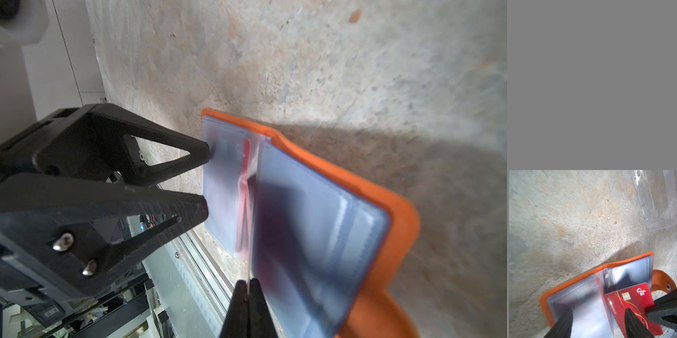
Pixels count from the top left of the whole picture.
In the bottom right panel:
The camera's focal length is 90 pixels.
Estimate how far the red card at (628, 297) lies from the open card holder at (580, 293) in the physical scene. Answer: 5.8 cm
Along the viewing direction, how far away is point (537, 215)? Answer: 7.9 cm
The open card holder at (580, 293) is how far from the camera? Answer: 10.0 cm
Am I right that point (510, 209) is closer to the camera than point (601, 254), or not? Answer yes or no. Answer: Yes
